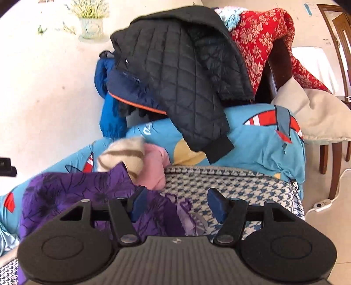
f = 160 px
Q1. Kindly provide the distance between the red floral cloth at [260, 39] and the pink garment at [153, 166].
A1. 0.436 m

Q2. I want to know how far the pink garment at [153, 166] is from the camera.
A2. 0.472 m

Q3. Which sits in front relative to the camera, the cream cushion at [311, 111] or the surface at [70, 48]?
A3. The cream cushion at [311, 111]

Q4. Please compute the straight-line distance between the cream cushion at [311, 111] and the black quilted jacket at [186, 72].
A4. 0.318 m

